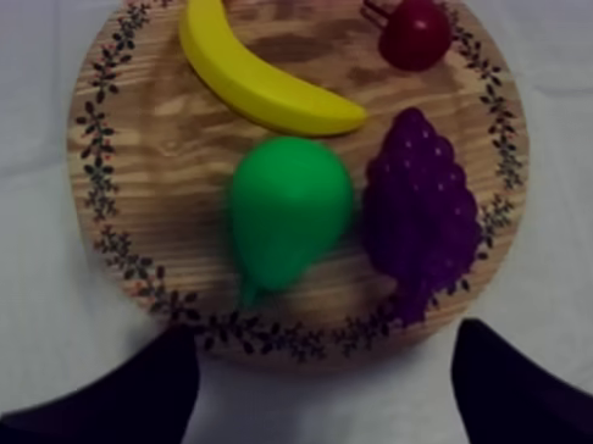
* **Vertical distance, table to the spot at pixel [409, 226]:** 5 cm.
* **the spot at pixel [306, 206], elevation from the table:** 5 cm.
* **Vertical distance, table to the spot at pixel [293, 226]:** 5 cm.
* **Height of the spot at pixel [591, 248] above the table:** 0 cm.
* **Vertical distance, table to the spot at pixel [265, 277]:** 3 cm.
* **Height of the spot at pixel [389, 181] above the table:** 4 cm.
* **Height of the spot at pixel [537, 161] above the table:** 0 cm.
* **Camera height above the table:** 27 cm.
